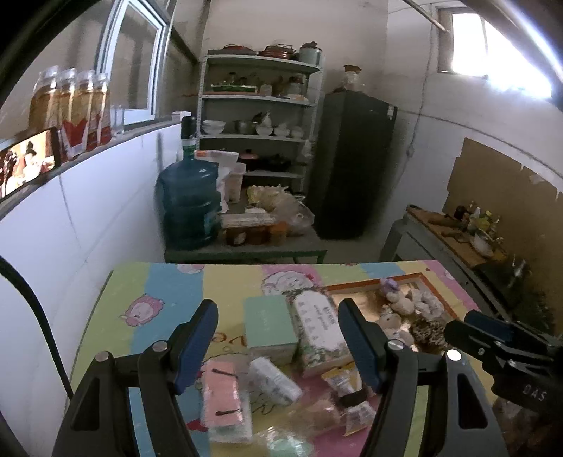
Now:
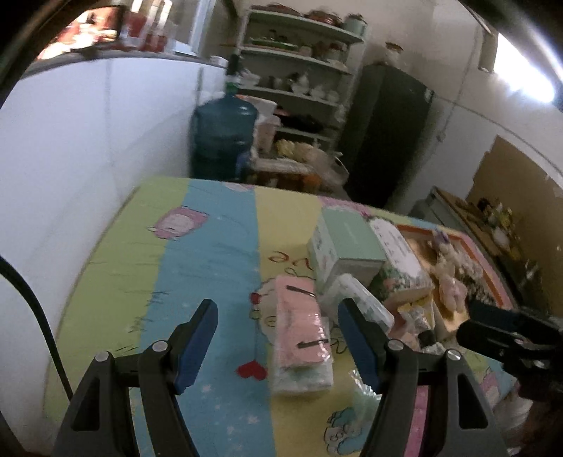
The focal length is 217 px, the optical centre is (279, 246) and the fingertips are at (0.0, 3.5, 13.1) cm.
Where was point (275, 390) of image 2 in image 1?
[209, 440]
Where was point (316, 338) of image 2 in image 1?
[233, 408]
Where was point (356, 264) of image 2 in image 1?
[269, 349]
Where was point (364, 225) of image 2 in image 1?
[283, 307]
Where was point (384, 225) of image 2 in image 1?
[310, 298]
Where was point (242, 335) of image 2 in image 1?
[190, 400]
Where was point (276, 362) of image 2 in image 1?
[205, 422]
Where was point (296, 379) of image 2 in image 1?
[222, 434]
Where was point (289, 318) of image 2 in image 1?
[213, 394]
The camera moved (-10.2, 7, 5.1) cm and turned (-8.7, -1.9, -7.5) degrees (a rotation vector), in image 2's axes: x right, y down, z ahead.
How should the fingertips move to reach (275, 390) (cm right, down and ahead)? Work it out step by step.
Match in image 1: (209, 440)
Lens distortion: too large to triangulate
Estimated depth ≈ 15.3 cm
Right of the camera ≈ -0.3 cm
Down from the camera ≈ 12.1 cm
From the fingertips = (right, down, depth) - fingertips = (-0.3, 12.1, 15.3) - (0.0, 3.5, 13.1) = (-0.3, 8.6, 2.2) cm
Between the fingers? no
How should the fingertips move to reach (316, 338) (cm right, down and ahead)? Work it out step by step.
Match in image 1: (233, 408)
Lens distortion: too large to triangulate
Estimated depth ≈ 16.6 cm
Right of the camera ≈ 3.1 cm
Down from the camera ≈ 7.6 cm
From the fingertips = (right, down, depth) - fingertips = (3.1, 7.6, 16.6) - (0.0, 3.5, 13.1) = (3.1, 4.1, 3.5) cm
Between the fingers? no
